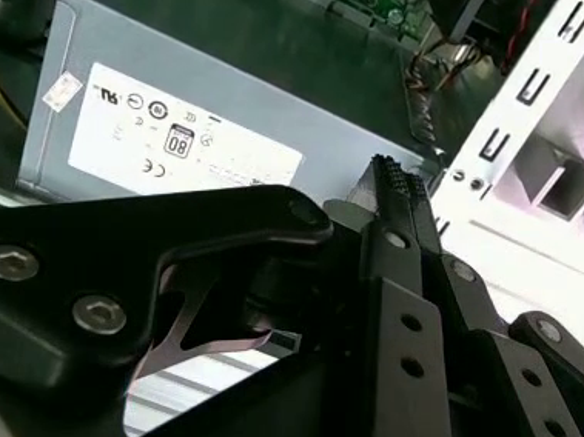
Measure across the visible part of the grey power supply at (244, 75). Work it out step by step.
Actual size ≈ 15.3 cm
Edge pixels: (42, 74), (401, 76)
Apparent size = √((401 − 42)² + (76 − 74)²) = 359 px
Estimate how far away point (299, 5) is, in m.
0.318
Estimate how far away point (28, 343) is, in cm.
6.9
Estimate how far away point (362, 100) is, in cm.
23.8
